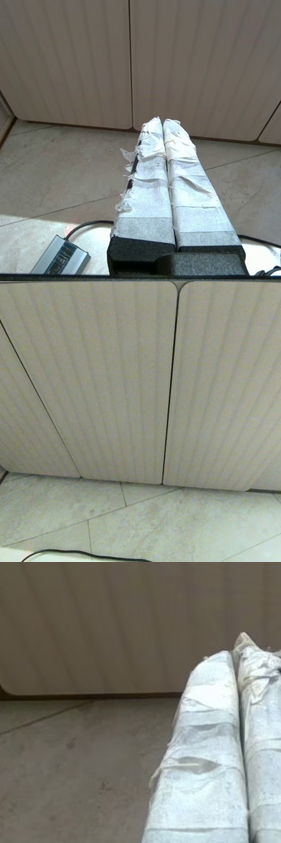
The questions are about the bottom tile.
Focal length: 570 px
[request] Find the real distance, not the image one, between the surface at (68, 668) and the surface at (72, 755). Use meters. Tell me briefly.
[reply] Somewhere around 0.138 m.
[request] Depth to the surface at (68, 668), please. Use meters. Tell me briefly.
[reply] Somewhere near 0.823 m.
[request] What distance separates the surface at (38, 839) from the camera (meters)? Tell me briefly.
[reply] It's roughly 0.798 m from the lens.
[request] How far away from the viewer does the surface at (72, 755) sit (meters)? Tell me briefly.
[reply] It's 0.871 m away.
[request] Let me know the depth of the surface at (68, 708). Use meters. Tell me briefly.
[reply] The depth is 0.926 m.
